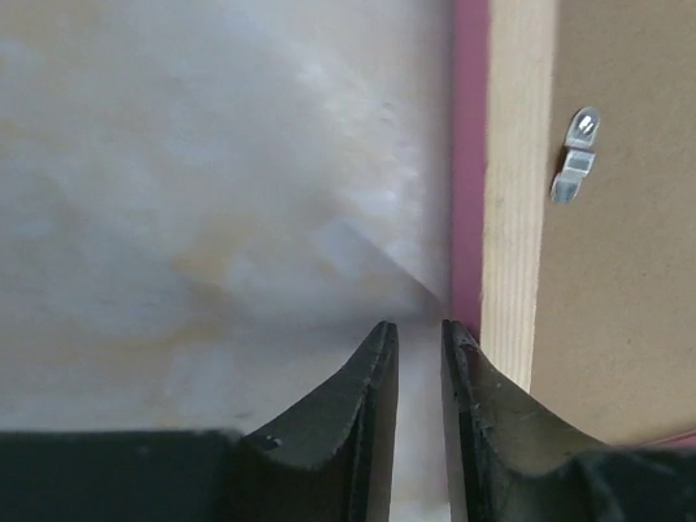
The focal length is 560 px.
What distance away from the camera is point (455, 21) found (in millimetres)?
123

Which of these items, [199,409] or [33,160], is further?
[199,409]

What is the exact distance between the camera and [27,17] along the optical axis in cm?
11.0

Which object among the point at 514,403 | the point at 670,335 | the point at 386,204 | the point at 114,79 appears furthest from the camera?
the point at 670,335

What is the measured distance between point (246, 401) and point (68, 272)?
0.173 feet

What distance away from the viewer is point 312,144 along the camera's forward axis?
0.13 meters

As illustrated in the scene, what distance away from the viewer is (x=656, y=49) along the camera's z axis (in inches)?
5.22

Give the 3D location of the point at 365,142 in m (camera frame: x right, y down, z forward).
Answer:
(0.004, -0.028, 0.131)

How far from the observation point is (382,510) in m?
0.10

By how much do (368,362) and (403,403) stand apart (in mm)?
54

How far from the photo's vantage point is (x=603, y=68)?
0.13m

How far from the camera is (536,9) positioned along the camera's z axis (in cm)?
12.2

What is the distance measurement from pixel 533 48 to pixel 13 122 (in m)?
0.11

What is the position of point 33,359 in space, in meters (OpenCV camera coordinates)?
(-0.070, 0.022, 0.135)

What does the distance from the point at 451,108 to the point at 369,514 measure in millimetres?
92

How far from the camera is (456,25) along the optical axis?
0.12 m

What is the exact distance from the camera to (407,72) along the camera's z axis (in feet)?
0.42

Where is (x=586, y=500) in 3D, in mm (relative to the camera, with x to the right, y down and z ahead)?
(14, 14, 30)

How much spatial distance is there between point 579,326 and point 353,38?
104 millimetres

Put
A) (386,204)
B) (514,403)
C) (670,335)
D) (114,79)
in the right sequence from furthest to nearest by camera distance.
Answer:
(670,335)
(386,204)
(114,79)
(514,403)

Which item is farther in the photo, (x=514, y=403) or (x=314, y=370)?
(x=314, y=370)

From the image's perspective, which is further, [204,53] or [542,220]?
[542,220]
